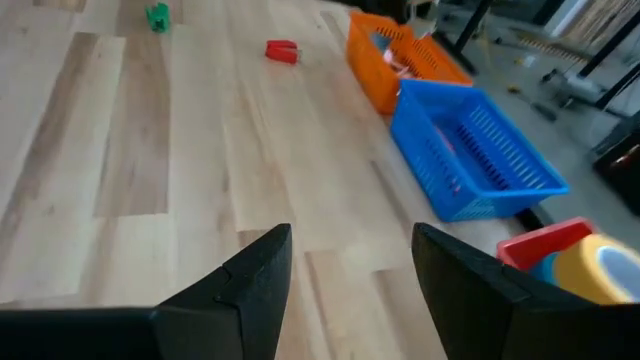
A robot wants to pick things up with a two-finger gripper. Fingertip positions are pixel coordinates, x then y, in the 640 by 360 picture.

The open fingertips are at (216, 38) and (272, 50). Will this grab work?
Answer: No

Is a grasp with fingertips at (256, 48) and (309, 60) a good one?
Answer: Yes

